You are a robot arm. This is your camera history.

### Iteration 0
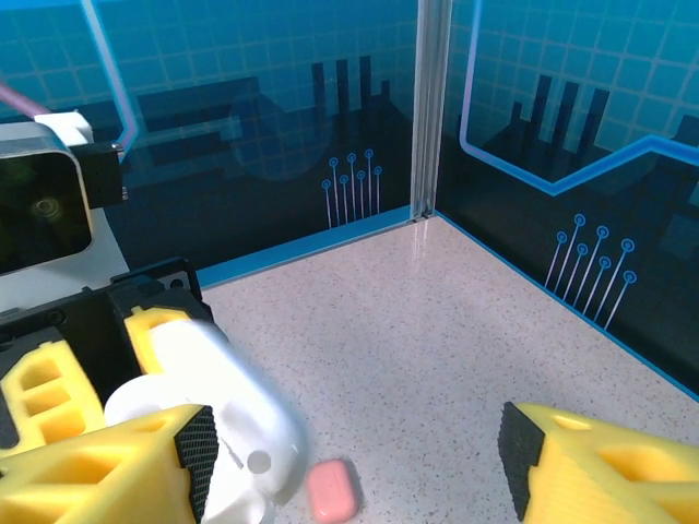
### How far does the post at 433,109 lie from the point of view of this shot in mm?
793 mm


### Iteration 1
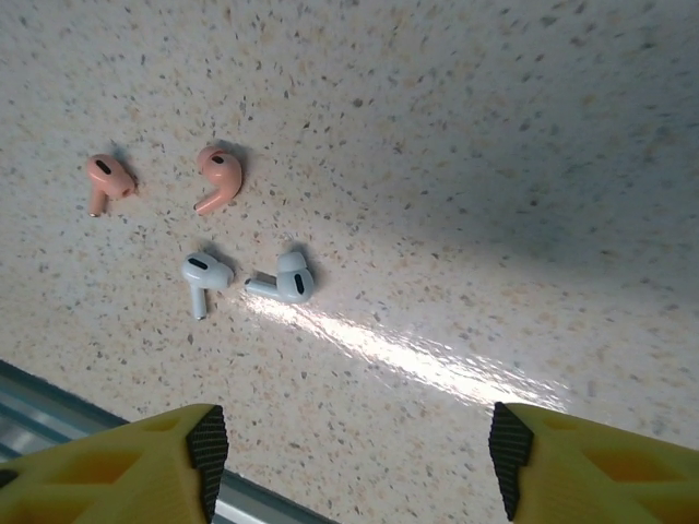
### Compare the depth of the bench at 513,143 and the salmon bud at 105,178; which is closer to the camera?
The bench


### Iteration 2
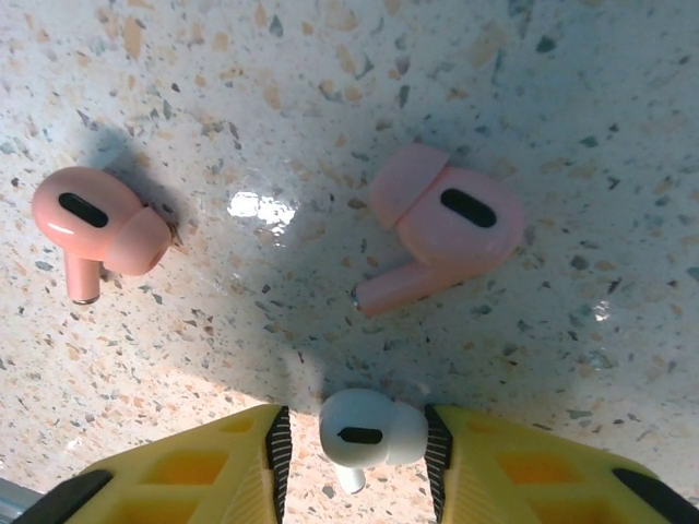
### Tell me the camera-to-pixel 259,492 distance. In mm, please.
69 mm

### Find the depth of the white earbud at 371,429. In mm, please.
83 mm

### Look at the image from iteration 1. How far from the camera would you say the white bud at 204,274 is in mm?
188 mm

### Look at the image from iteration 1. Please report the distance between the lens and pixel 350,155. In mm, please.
171 mm

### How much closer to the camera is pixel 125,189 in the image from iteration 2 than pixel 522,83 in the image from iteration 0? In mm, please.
545 mm

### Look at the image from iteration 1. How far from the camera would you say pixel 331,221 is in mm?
179 mm

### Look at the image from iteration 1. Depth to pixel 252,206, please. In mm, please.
188 mm

